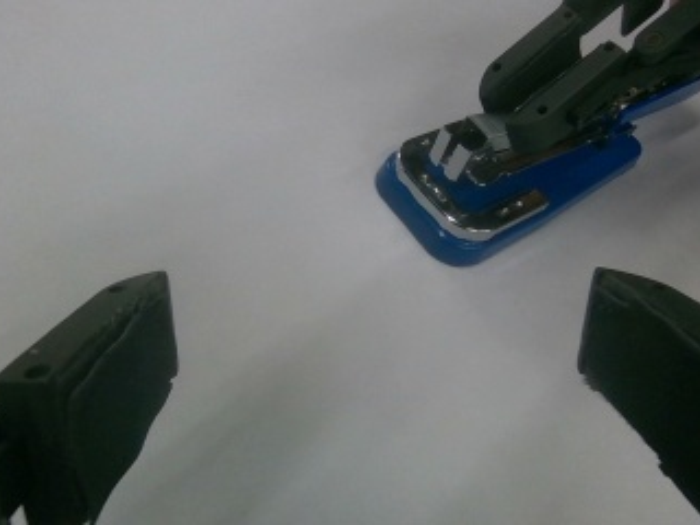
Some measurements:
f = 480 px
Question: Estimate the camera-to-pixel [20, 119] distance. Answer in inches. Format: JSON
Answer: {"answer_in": 7.4}

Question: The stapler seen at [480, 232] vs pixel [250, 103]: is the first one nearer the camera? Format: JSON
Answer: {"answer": true}

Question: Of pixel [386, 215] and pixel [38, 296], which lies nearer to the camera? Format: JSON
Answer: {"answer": "pixel [38, 296]"}

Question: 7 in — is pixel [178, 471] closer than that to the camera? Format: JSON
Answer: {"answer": true}

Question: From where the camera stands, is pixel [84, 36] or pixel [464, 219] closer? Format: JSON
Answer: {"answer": "pixel [464, 219]"}

